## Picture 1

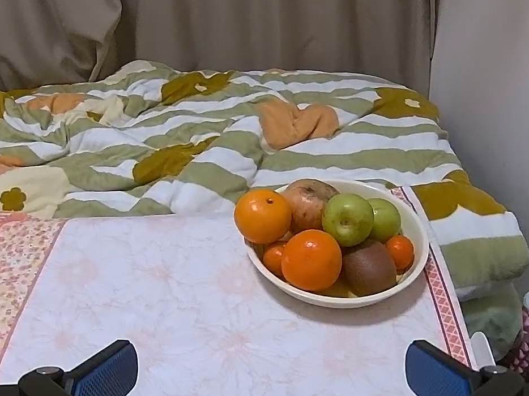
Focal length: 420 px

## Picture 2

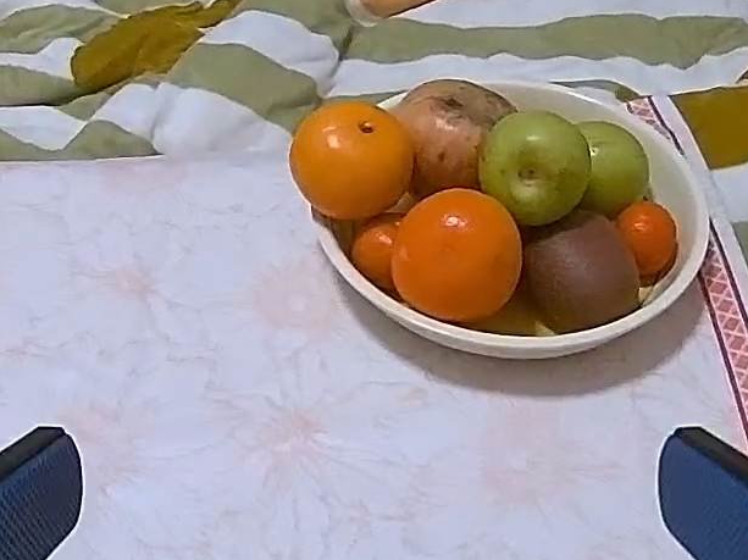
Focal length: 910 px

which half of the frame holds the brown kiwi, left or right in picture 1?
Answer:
right
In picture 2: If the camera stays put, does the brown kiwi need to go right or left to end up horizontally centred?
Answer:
left
